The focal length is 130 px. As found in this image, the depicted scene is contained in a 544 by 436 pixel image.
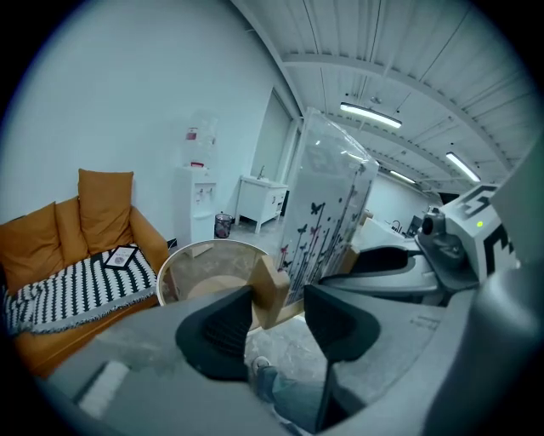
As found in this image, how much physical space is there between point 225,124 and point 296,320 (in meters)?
1.952

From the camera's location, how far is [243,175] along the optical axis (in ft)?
5.977

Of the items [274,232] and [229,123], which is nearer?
[229,123]

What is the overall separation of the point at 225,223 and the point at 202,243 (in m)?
0.867

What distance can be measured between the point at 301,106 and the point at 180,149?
2.742 metres

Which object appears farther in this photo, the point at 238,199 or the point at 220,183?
the point at 238,199

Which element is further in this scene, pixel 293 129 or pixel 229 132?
pixel 293 129

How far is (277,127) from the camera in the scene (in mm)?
2348

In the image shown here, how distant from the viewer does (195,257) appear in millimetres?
674

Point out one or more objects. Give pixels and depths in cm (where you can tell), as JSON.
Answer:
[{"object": "round rimmed table", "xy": [200, 260], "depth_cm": 70.0}, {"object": "water dispenser", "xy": [197, 200]}]

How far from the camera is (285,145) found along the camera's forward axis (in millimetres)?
3023

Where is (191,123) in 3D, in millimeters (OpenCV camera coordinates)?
(-644, -756, 757)

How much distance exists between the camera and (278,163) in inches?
119.96

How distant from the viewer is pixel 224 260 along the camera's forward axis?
2.608 feet

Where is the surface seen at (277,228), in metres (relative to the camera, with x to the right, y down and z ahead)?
(0.056, 0.156, 2.292)

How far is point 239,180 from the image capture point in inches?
70.27

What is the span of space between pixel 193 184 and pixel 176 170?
0.825ft

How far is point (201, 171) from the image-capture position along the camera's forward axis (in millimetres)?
905
